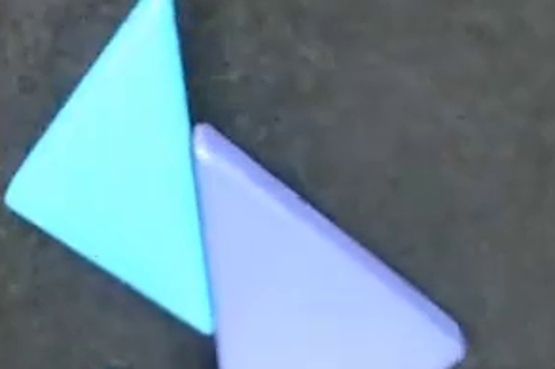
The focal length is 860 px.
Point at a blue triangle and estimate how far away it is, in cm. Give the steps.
Pixel: (114, 173)
Endpoints: (16, 173), (191, 154)
Size in the image = √((191 − 16)² + (173 − 154)²) = 176 px
Actual size ≈ 2.3 cm
Depth = focal length × actual size ÷ size in the image = 860 × 2.3 ÷ 176 = 11.2 cm
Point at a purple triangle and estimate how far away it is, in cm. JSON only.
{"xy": [305, 318], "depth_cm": 12.4}
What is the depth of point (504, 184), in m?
0.121
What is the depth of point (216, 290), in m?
0.122
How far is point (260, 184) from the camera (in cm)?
11.6
